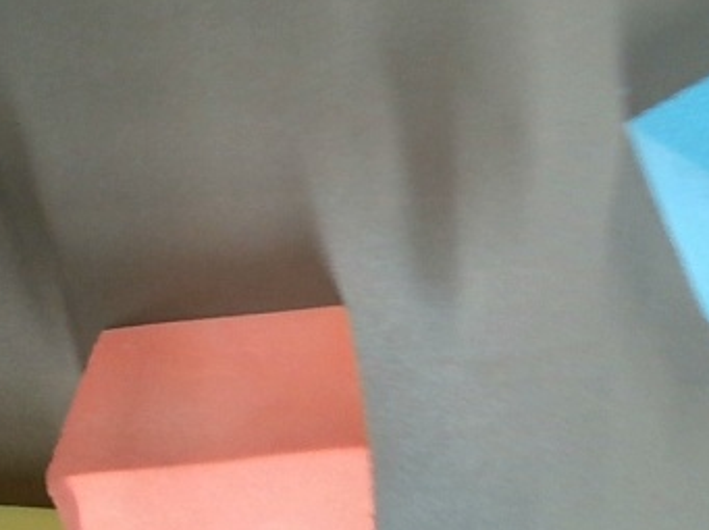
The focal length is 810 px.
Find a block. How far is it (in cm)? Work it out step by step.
Pixel: (225, 499)
Edge pixels: (64, 520), (373, 483)
Size in pixels = sqrt((373 - 64)**2 + (520 - 483)**2) = 311 px
Real size ~ 5.7 cm
Depth = focal length * real size / size in pixels = 810 * 5.7 / 311 = 14.8 cm
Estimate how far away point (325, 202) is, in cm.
19.2
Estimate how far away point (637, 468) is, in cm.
23.5
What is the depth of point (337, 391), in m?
0.166
